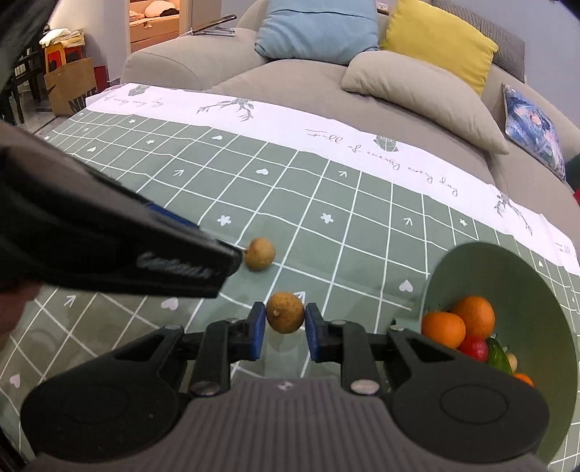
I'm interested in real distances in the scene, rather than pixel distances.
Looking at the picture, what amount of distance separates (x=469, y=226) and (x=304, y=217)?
248 millimetres

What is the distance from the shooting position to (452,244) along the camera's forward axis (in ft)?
0.964

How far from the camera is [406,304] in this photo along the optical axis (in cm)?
23.1

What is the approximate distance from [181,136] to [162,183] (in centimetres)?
11.9

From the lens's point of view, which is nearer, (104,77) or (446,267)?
(446,267)

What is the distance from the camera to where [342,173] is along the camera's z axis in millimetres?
353

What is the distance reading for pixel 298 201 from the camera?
30.0 centimetres

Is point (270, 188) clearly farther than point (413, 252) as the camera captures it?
Yes

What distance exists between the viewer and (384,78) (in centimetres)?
52.0

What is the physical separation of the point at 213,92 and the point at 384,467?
65.4cm

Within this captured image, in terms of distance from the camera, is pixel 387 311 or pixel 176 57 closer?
pixel 387 311

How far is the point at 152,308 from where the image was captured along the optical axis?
200mm

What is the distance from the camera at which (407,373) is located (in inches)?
2.45

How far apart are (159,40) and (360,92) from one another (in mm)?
3294

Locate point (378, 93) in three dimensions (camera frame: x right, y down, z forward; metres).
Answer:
(0.216, -0.354, 0.539)

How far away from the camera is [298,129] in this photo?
42.1cm

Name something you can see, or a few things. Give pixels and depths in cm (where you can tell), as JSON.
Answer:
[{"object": "cardboard bag", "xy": [71, 86]}, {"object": "red fruit", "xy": [473, 347], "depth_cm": 16.2}, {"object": "green bowl", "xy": [471, 264], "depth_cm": 19.0}]

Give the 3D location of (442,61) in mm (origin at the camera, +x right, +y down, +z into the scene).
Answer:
(556, -652, 683)
